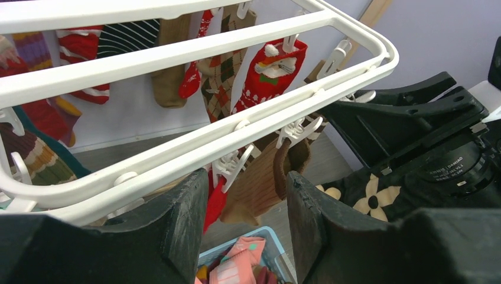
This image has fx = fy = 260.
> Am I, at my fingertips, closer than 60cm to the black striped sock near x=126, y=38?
Yep
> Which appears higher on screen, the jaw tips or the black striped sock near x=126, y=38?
The black striped sock near x=126, y=38 is higher in the image.
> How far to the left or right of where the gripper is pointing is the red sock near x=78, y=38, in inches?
It comes to 10.5in to the left.
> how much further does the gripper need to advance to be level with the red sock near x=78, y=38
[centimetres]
Still 29.7cm.
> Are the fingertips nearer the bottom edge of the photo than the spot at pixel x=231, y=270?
Nope.
